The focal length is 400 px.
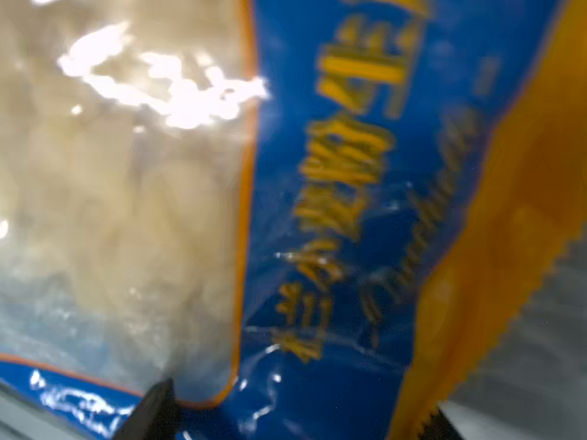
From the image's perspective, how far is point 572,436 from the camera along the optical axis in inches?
3.81

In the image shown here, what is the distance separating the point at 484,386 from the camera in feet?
0.330

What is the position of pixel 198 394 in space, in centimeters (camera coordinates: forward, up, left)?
(9.3, -3.6, 2.1)

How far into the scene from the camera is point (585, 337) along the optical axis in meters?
0.086

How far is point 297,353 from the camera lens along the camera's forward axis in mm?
88

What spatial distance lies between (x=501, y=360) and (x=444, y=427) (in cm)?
2.6

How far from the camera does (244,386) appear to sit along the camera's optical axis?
9.2 centimetres

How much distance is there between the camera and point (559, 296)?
0.280 feet

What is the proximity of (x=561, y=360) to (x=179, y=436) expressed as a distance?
8.5cm

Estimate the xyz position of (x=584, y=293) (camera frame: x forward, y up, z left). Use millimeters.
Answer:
(83, -13, -57)

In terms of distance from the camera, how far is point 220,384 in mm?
94

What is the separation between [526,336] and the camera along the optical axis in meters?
0.091

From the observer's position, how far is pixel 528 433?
10.1cm

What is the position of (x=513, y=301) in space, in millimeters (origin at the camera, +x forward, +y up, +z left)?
(88, -16, -46)
